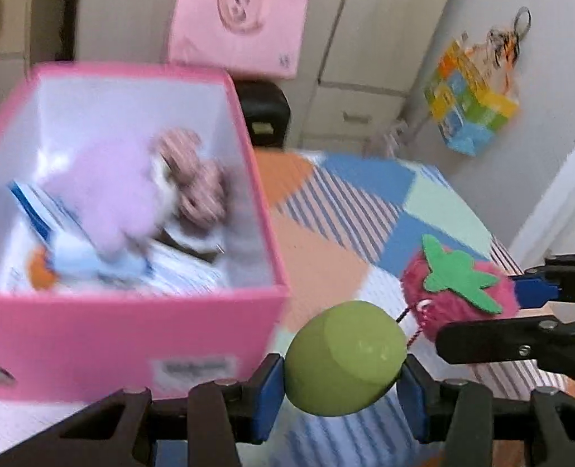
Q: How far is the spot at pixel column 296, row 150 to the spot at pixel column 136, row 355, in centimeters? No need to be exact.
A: approx 122 centimeters
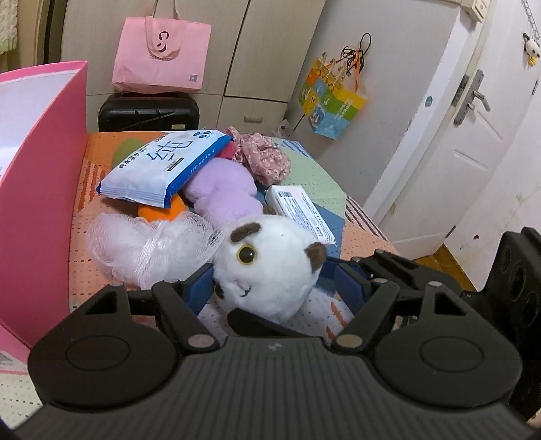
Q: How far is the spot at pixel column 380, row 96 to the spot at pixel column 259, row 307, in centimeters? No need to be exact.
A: approx 81 centimeters
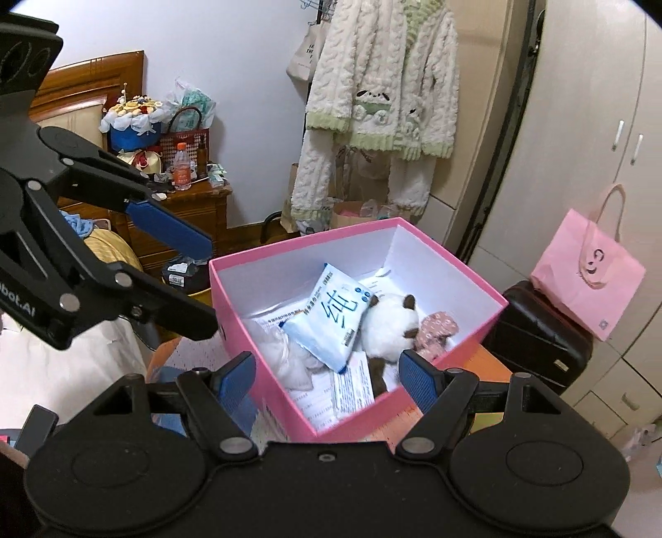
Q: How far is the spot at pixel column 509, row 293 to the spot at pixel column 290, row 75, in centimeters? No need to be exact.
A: approx 131 centimeters
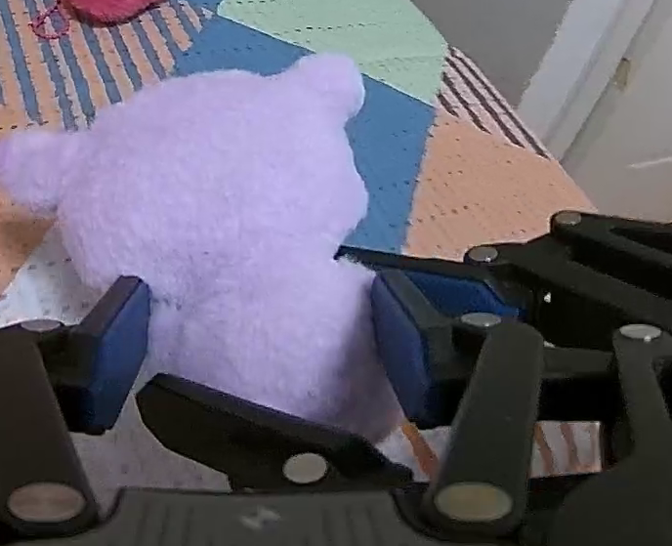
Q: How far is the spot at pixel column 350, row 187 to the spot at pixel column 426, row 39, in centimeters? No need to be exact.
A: approx 25 centimeters
